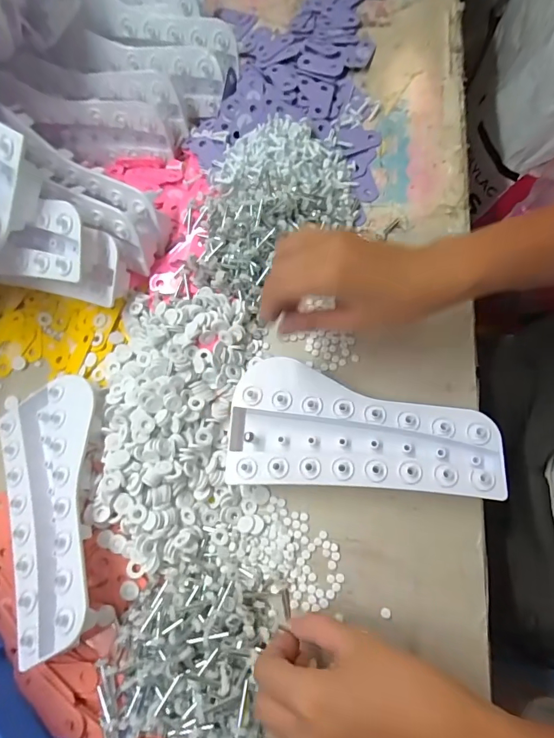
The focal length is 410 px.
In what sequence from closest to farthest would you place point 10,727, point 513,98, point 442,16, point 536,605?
1. point 10,727
2. point 536,605
3. point 442,16
4. point 513,98

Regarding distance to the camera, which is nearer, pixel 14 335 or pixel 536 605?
pixel 536 605

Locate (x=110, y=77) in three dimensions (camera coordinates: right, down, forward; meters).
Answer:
(-0.189, -0.331, 0.467)

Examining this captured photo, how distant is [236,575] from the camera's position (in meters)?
0.357

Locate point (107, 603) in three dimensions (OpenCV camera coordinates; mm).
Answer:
(-150, 207, 361)

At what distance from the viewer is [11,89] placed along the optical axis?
1.484 ft

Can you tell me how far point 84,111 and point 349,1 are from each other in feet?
1.309

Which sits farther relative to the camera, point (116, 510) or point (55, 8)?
point (55, 8)

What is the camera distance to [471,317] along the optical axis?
380 mm

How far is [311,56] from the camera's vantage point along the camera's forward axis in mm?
527

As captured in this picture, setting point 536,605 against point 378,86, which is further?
point 378,86

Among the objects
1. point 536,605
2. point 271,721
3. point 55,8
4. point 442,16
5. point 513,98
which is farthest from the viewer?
point 513,98

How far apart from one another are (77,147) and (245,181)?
25.2 centimetres

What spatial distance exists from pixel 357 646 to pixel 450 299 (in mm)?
252

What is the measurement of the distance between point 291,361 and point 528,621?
34.1cm

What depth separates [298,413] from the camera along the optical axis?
14.43 inches

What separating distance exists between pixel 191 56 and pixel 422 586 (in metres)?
0.599

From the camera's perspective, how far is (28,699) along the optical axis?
33.4cm

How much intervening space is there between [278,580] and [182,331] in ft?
0.809

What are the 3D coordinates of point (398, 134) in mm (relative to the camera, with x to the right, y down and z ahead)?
(143, -277, 483)

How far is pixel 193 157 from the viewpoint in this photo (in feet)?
1.612

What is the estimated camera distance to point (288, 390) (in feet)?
1.223

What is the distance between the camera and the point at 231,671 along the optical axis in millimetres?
316
